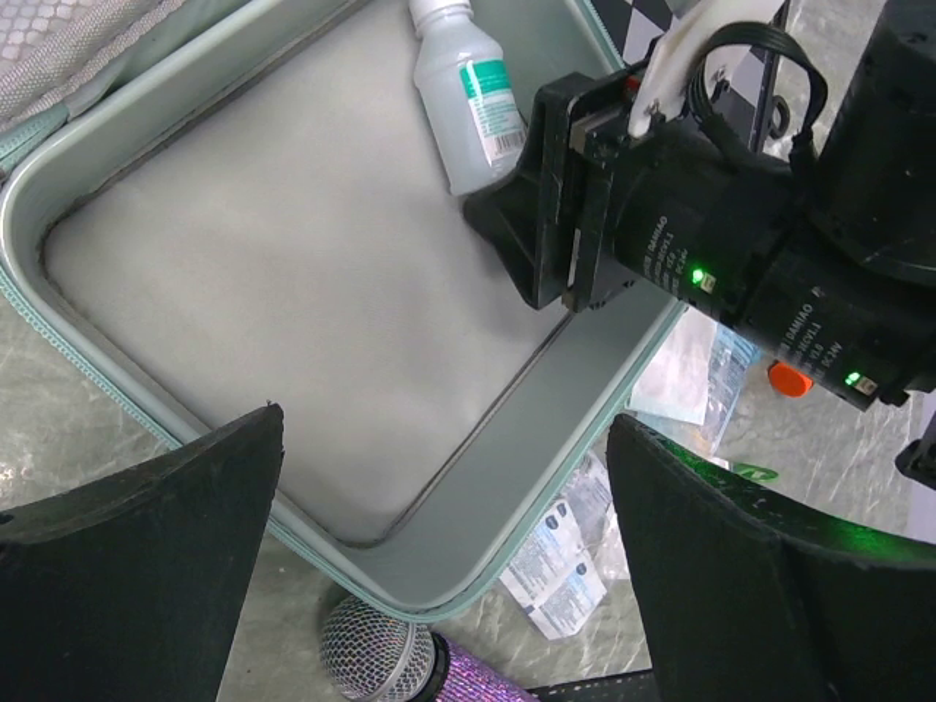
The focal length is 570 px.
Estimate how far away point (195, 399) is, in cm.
25.2
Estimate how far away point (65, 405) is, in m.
0.232
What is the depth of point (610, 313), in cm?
33.2
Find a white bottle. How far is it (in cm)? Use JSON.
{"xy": [462, 81], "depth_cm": 27.8}
